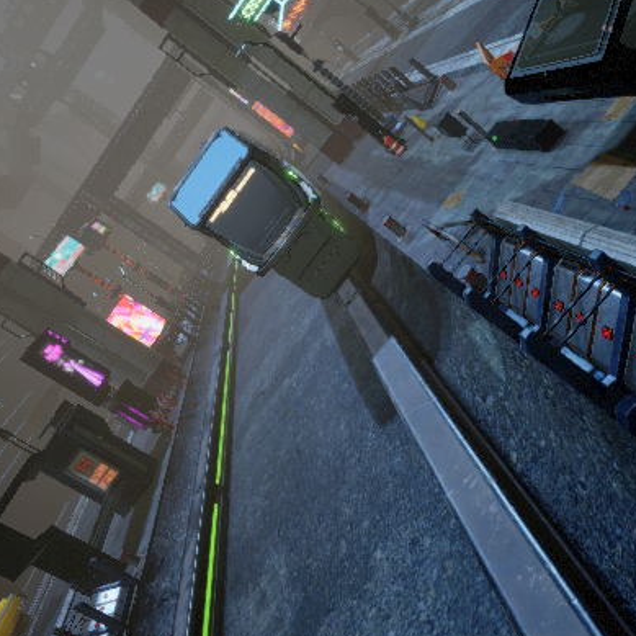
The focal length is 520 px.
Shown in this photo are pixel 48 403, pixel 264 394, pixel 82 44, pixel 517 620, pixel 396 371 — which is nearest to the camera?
pixel 517 620

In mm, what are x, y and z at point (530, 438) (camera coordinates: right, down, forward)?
(2609, 1458, 6950)

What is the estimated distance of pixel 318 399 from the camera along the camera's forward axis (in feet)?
43.6

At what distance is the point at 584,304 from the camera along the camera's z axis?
5226 mm

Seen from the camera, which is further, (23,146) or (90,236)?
(23,146)

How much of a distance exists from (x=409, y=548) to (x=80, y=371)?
16.6m

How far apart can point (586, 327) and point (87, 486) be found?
54.7 ft

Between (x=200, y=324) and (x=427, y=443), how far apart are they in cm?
2302

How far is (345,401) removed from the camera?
1203 centimetres

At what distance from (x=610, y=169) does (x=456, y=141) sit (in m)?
5.75

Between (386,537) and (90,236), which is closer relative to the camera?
(386,537)

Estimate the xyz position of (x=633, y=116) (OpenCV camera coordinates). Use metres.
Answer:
(4.28, -2.79, 7.28)

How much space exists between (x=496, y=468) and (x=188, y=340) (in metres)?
21.8

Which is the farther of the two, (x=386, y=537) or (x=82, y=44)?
(x=82, y=44)

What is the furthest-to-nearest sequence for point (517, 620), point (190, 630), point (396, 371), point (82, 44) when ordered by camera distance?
point (82, 44), point (190, 630), point (396, 371), point (517, 620)

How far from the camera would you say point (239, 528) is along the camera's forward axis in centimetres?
1282

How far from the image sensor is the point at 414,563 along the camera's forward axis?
25.2 feet

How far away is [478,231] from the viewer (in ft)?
29.6

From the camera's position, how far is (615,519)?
5516 mm

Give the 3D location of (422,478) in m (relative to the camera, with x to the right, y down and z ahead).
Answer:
(1.56, 2.41, 8.51)

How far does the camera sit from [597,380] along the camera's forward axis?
17.1 feet

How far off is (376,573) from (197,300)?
85.9 ft

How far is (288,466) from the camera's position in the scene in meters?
12.5
